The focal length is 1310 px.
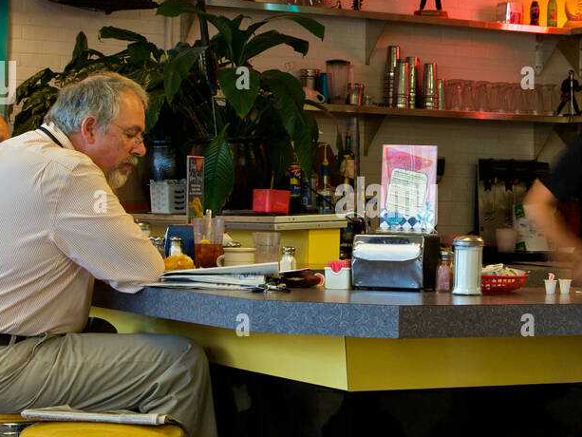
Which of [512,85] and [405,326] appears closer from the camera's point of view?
[405,326]

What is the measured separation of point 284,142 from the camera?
254 inches

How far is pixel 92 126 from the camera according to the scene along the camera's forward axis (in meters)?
3.94

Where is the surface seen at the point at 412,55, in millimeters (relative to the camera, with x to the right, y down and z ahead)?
(824, -1104, 8896)

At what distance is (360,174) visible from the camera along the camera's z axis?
28.2 ft

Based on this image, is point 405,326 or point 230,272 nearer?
point 405,326

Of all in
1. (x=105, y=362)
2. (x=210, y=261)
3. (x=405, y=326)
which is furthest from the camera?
(x=210, y=261)

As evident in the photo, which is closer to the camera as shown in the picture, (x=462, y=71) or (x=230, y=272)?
(x=230, y=272)

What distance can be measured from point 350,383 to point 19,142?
4.14 ft

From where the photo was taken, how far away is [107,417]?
329 cm

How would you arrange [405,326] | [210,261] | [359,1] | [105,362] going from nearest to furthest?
[405,326] → [105,362] → [210,261] → [359,1]

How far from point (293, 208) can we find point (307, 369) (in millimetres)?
3108

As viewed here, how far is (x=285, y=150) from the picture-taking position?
254 inches

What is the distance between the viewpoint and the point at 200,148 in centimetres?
640

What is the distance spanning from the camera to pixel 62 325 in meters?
3.71

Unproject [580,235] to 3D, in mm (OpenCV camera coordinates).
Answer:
(934, 53, 4189)

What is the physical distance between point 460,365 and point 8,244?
1287 millimetres

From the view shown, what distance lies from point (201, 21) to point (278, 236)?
8.78 feet

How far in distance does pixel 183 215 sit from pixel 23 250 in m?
2.59

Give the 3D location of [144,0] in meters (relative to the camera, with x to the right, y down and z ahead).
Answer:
(-0.88, -1.32, 8.08)

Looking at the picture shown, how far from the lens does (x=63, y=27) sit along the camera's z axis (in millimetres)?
8205

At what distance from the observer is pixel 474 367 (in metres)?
3.25

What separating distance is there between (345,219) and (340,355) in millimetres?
2248
